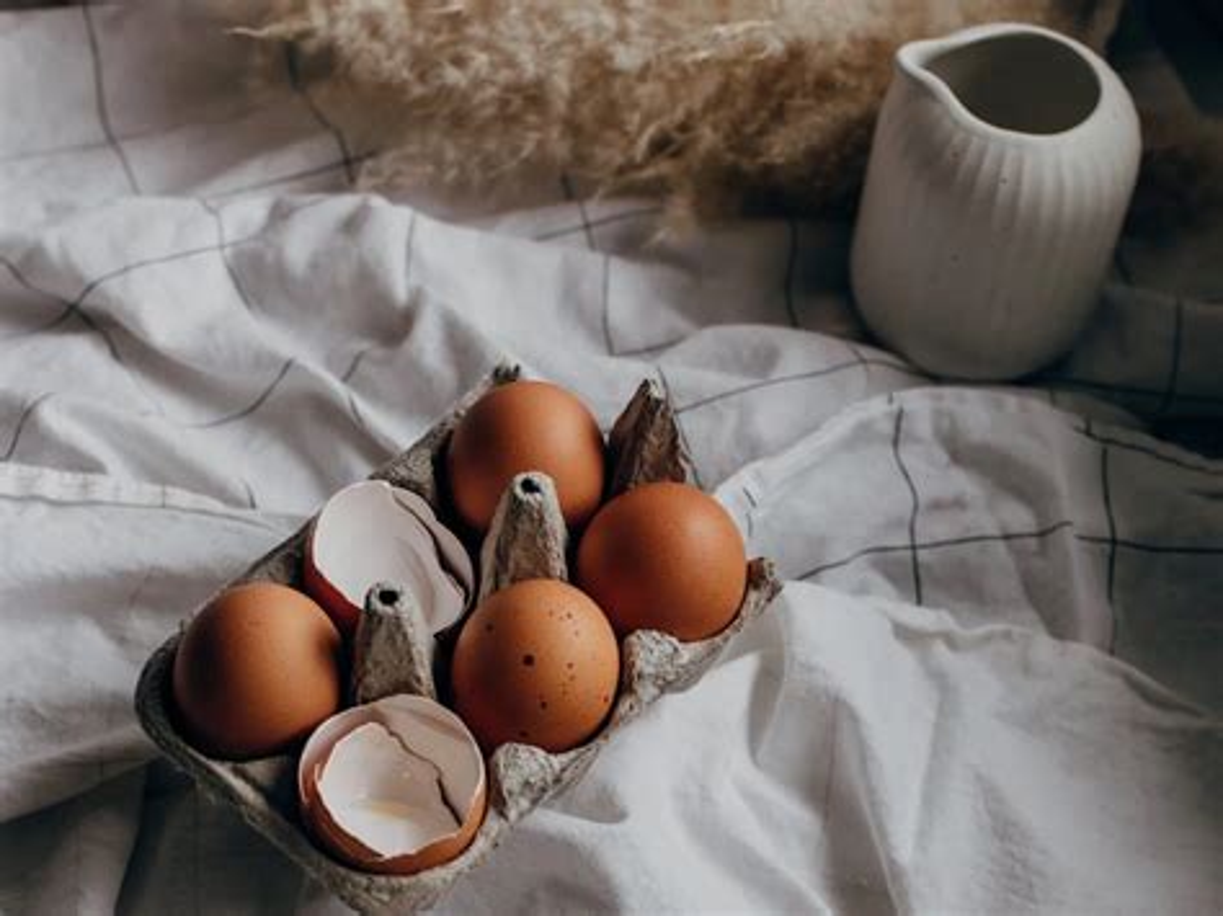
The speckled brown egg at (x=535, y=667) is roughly 1.7 inches across.
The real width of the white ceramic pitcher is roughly 3.1 inches.
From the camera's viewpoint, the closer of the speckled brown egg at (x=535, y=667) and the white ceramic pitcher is the speckled brown egg.
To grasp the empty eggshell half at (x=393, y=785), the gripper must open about 1.8 inches.
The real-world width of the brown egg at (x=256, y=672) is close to 1.7 inches.
